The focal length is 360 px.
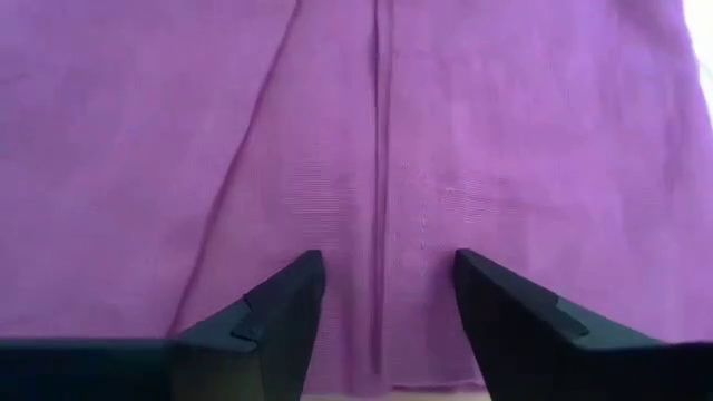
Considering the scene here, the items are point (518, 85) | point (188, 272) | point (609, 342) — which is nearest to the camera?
point (609, 342)

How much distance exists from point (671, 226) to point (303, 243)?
0.11m

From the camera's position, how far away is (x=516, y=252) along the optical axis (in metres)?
0.11

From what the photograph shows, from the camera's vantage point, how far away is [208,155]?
10.8cm

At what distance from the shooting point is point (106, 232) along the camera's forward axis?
100 mm

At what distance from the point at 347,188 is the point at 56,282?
82 mm

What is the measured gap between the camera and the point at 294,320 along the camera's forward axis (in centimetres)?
7.2

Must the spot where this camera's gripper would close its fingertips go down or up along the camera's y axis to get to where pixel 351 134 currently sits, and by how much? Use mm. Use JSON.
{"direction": "up", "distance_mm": 41}

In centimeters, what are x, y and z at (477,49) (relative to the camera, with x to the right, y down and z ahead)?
(4.0, -5.3, 12.2)

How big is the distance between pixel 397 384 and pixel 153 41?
12.7cm

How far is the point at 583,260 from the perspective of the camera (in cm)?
10.8

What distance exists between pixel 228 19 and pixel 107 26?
3.8cm

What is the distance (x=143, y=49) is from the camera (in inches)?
4.47

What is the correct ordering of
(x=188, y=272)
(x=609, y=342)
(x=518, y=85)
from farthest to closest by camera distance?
1. (x=518, y=85)
2. (x=188, y=272)
3. (x=609, y=342)

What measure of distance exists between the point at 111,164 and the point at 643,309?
6.39 inches

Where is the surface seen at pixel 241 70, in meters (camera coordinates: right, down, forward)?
(-0.038, -0.043, 0.115)

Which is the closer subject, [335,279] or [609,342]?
[609,342]

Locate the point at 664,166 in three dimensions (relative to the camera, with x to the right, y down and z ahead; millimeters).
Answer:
(99, -12, 116)

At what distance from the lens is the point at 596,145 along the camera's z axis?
11.8cm

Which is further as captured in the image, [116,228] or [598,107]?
[598,107]

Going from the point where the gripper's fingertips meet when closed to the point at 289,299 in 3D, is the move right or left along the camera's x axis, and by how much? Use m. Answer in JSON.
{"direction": "left", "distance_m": 0.024}

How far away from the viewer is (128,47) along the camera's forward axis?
11.3cm

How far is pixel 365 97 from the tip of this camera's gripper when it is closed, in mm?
54

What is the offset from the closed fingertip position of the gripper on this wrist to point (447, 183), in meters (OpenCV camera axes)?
(0.017, -0.025, 0.000)

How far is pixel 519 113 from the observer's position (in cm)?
12.0

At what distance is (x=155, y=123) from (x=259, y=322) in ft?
0.26
